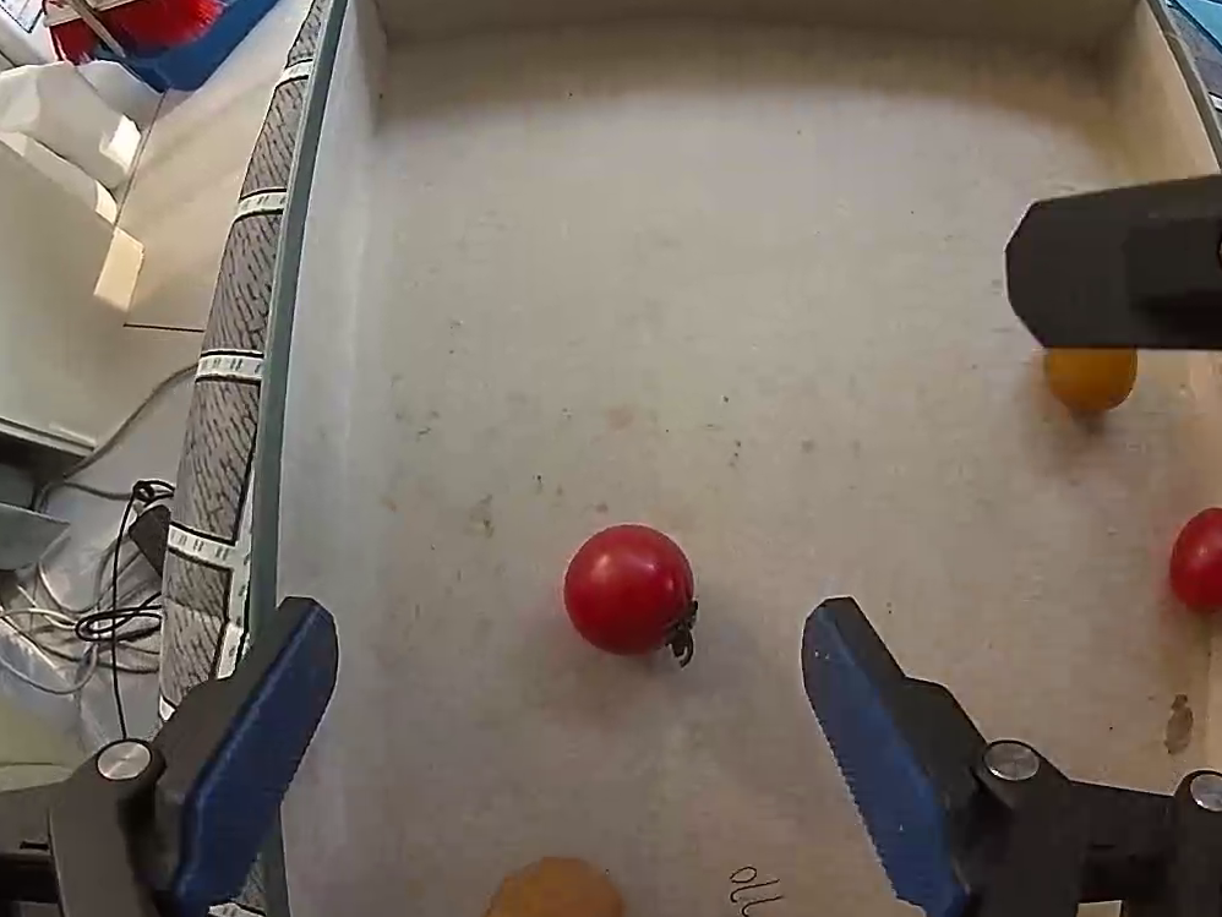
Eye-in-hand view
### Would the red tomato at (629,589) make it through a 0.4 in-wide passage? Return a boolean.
false

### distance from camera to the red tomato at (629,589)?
approximately 12.4 cm

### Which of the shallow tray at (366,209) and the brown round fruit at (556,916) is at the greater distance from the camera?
the shallow tray

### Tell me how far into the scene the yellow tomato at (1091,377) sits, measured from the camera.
approximately 12.8 cm

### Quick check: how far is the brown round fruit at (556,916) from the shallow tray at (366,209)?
approximately 15.5 cm

